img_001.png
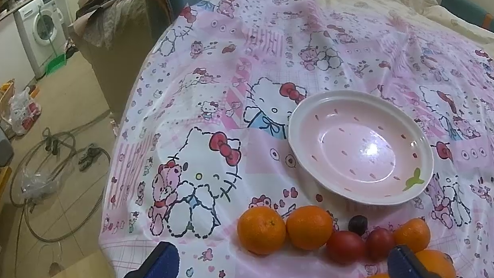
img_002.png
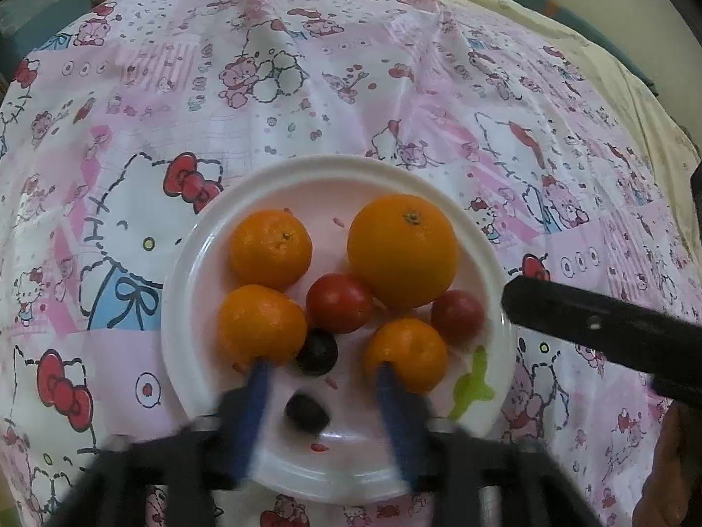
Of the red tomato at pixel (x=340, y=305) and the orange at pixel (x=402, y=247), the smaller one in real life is the red tomato.
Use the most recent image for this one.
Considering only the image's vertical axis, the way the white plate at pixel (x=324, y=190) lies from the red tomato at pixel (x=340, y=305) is up.
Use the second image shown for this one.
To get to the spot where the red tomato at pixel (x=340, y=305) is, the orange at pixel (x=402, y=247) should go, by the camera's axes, 0.029 m to the left, 0.027 m down and 0.008 m forward.
